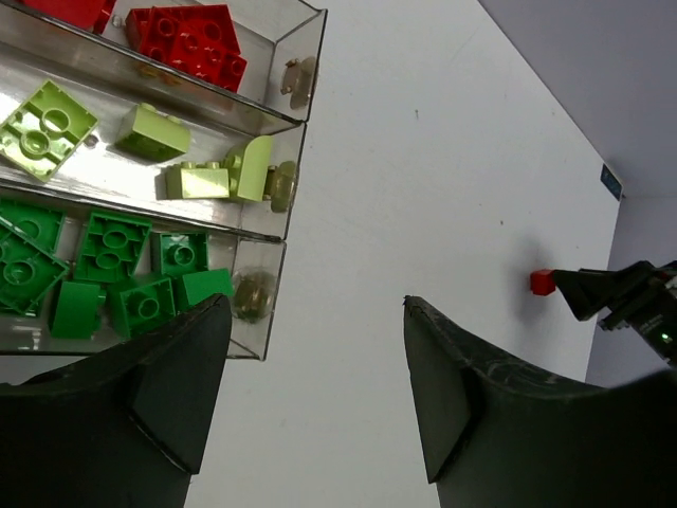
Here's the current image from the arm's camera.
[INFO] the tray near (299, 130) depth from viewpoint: 274 mm
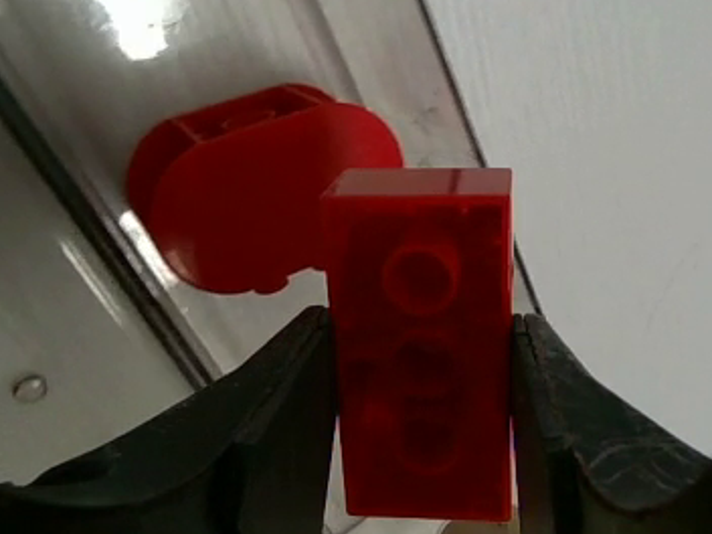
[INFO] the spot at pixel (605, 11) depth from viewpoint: 251 mm
